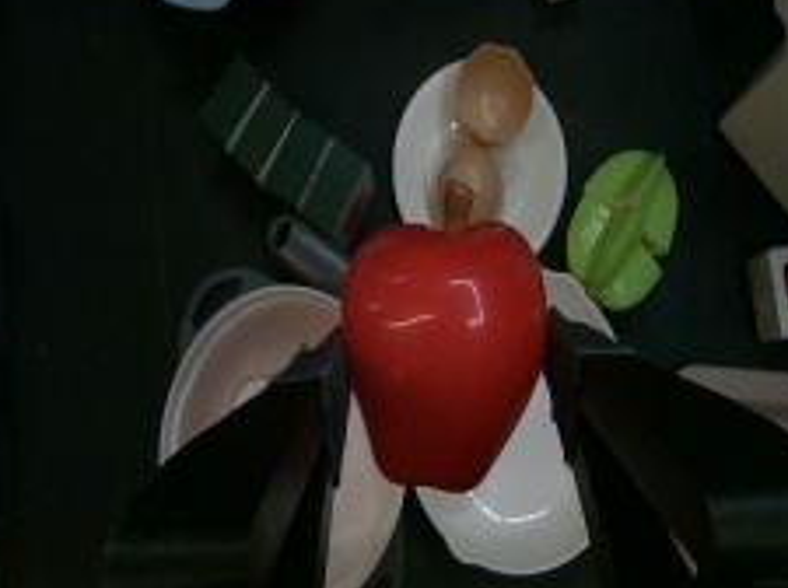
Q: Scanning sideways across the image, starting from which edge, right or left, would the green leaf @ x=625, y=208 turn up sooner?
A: Right
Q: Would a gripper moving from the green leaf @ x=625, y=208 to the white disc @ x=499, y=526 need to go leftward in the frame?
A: Yes
